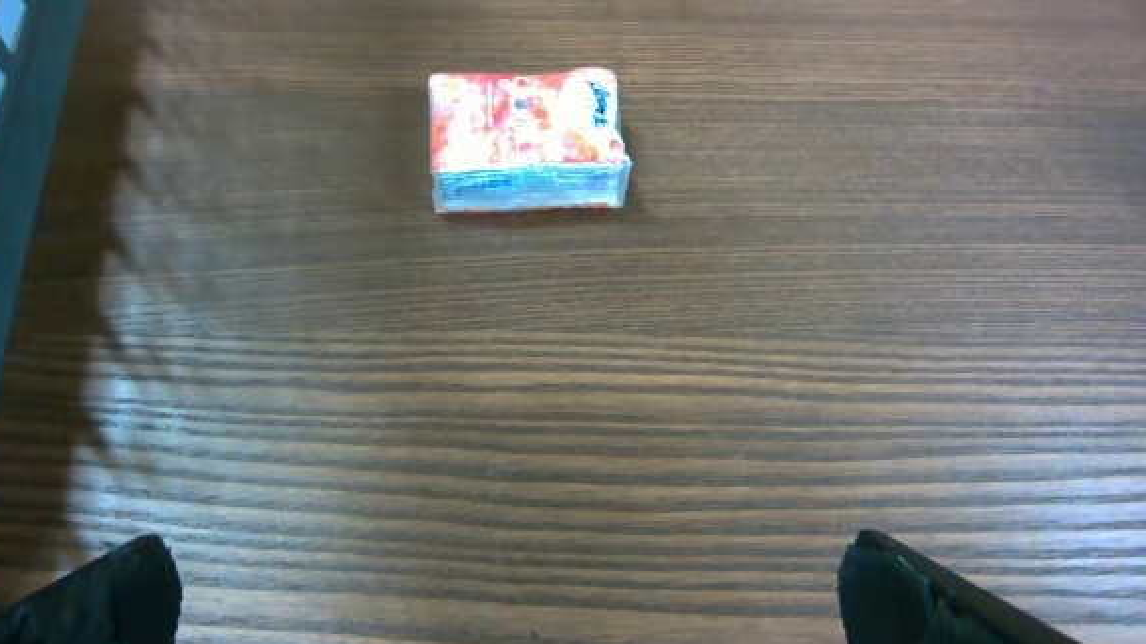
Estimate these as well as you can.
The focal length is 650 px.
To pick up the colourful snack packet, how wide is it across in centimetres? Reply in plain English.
4.9 cm wide.
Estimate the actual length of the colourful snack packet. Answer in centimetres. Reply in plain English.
Maybe 6.9 cm.
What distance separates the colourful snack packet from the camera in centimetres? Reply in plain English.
23.8 cm, roughly.
